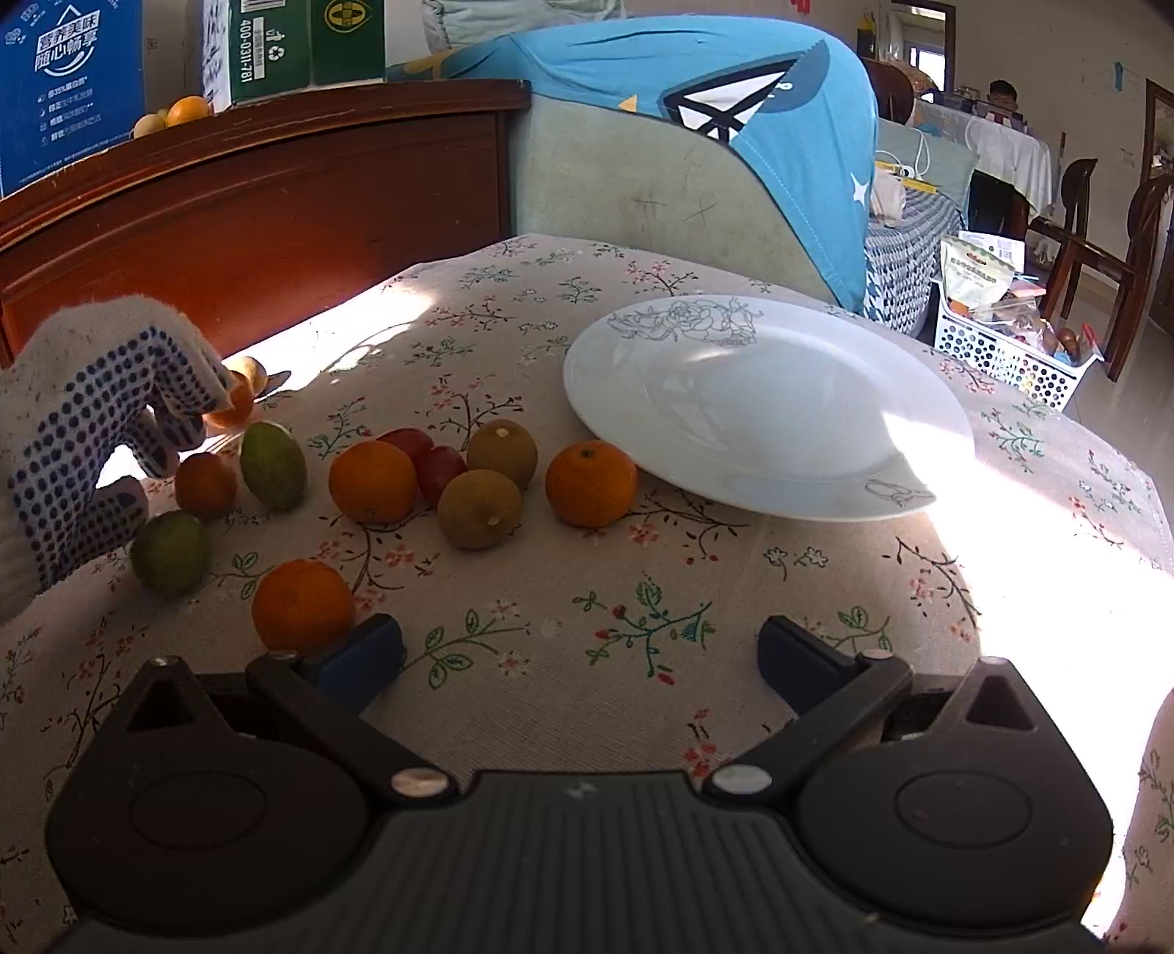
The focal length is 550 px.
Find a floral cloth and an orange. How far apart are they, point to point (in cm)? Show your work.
Floral cloth: at (605, 650), depth ≈ 15.3 cm
Orange: at (593, 478), depth ≈ 18.3 cm
Offset in the image plane ≈ 5.0 cm
Depth offset = 18.3 - 15.3 = 3.0 cm
Distance = sqrt(offset in the image plane^2 + depth offset^2) = sqrt(5.0^2 + 3.0^2) = 5.8 cm
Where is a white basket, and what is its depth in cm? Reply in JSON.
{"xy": [963, 339], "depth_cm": 94.2}
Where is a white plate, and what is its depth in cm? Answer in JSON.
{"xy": [760, 405], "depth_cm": 25.0}
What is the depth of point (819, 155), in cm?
29.9
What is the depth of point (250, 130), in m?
0.246
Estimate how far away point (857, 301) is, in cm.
36.9
